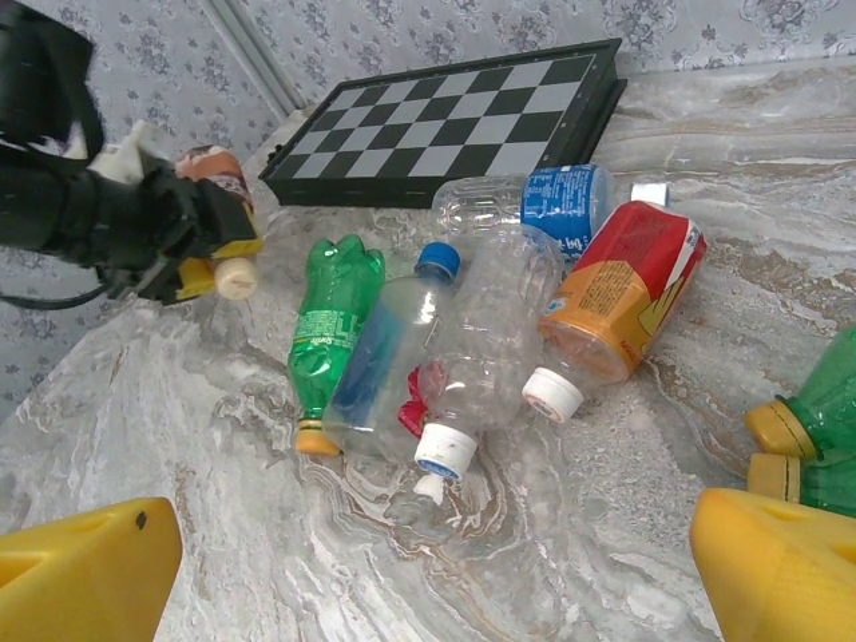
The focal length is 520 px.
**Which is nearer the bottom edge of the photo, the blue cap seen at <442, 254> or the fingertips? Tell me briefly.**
The fingertips are nearer the bottom of the photo than the blue cap seen at <442, 254>.

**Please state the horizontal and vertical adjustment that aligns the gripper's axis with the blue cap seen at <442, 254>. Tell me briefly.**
Move 9 mm right and 47 mm down.

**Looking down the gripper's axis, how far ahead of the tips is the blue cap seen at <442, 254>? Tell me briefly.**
I'd say 297 mm.

